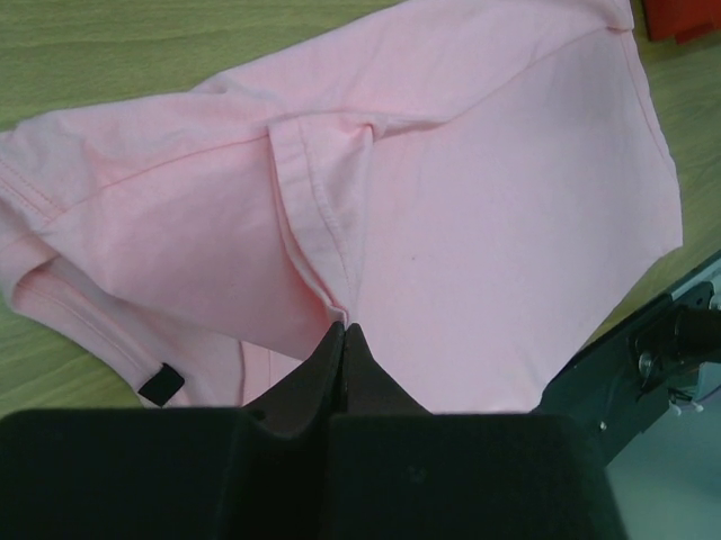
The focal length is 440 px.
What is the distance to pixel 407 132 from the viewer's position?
0.33 metres

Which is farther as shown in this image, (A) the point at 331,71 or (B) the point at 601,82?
(B) the point at 601,82

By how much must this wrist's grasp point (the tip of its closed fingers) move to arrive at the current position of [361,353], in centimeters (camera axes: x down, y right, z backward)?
(0.1, 0.6, 3.8)

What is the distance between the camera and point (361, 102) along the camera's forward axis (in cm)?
30.6

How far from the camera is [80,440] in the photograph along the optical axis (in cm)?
3.2

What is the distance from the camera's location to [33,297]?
0.21 meters

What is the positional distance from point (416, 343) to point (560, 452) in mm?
307

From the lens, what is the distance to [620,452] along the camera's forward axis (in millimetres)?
477

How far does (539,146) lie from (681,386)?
377 mm

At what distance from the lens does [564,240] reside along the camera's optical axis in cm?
42.6

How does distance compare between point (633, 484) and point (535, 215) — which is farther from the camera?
point (633, 484)

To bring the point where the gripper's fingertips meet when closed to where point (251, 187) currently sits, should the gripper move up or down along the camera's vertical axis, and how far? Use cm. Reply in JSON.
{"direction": "up", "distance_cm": 7.0}

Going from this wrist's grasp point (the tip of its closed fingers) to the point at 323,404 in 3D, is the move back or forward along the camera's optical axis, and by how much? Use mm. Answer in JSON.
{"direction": "back", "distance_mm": 69}

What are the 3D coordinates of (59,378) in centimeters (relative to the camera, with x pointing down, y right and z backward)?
(5.2, -15.3, -22.0)

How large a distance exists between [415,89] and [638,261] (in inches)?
13.41

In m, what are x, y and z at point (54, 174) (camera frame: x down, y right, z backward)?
(-0.048, -0.148, -0.209)

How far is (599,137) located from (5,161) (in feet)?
1.61

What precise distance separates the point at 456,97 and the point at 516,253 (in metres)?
0.14

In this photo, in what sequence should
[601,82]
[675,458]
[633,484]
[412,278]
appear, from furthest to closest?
[675,458] → [633,484] → [601,82] → [412,278]

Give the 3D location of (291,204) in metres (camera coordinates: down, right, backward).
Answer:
(-0.041, -0.042, -0.255)

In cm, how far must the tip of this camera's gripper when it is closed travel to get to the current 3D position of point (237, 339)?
12.8

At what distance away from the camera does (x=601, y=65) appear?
0.46 m

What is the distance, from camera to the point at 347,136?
0.29 m

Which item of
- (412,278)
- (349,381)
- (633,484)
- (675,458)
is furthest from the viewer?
(675,458)

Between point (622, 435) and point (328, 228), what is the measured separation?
430 mm

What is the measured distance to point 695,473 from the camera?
0.57 metres

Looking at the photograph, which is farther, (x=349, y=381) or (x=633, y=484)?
(x=633, y=484)
